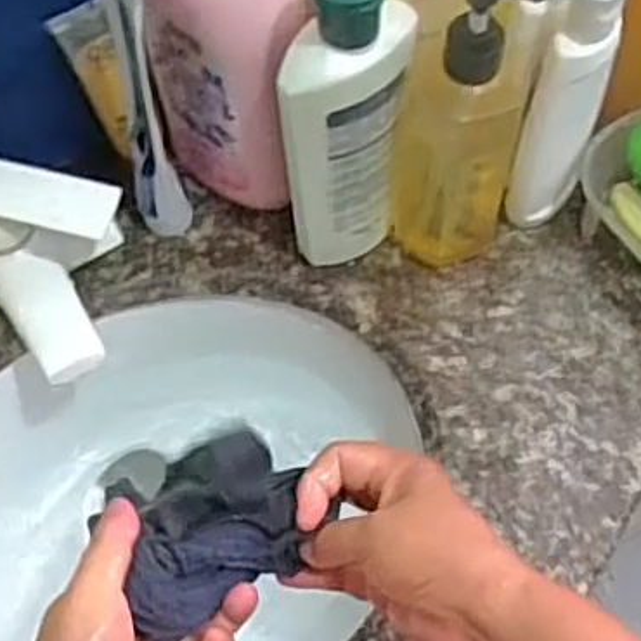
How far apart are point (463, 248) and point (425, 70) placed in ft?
0.460

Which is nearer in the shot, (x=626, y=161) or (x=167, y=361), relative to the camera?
(x=626, y=161)

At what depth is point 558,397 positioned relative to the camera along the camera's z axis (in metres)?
0.619

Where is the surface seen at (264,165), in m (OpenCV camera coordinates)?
(-0.034, -0.092, 0.628)

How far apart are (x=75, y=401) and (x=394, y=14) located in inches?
14.30

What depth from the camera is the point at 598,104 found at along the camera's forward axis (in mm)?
620

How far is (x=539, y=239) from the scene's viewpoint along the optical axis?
670mm

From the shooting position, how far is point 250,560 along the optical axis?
0.474 meters

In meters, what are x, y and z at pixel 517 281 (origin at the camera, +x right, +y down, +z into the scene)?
(0.127, -0.024, 0.656)

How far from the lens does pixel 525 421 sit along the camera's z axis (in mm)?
614

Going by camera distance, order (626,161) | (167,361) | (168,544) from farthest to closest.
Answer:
1. (167,361)
2. (626,161)
3. (168,544)

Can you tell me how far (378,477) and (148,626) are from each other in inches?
5.07

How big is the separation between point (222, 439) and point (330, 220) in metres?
0.202

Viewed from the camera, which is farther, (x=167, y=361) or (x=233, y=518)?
(x=167, y=361)

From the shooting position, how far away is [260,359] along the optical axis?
0.746 meters

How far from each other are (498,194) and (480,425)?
5.55 inches

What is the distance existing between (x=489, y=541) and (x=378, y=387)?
0.306m

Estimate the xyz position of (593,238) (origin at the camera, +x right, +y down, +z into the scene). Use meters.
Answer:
(0.178, -0.052, 0.665)

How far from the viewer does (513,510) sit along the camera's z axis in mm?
587

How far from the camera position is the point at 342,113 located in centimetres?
53.6

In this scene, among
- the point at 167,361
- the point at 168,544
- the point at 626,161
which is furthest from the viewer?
the point at 167,361

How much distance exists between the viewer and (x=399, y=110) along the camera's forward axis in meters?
0.577
